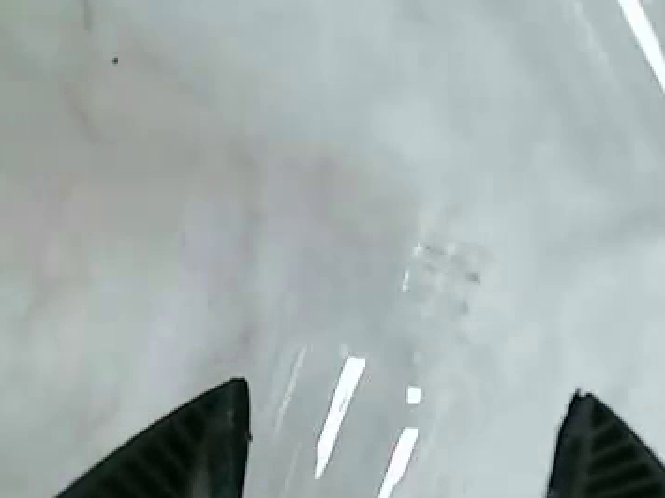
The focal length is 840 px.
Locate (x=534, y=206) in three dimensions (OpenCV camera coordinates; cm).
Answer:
(4.1, -0.8, 17.4)

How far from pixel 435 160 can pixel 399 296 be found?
2.9cm

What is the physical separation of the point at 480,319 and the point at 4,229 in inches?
3.95

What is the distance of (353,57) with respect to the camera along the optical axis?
0.557 ft

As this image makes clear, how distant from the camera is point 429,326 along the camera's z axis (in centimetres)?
17.7

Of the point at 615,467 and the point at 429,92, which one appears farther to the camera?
the point at 429,92

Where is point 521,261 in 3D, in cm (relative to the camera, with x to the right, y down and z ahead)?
(3.9, 0.3, 17.5)

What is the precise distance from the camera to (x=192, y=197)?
0.173 m

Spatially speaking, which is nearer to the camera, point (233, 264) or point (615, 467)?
point (615, 467)

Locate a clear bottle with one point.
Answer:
(347, 416)

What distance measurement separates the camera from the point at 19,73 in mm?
170

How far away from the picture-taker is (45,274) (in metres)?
0.175

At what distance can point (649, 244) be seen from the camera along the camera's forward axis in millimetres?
175

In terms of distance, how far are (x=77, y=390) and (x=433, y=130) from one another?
0.092 m

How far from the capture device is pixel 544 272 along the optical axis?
0.575ft

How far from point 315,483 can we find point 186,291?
51 mm

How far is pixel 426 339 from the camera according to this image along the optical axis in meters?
0.177
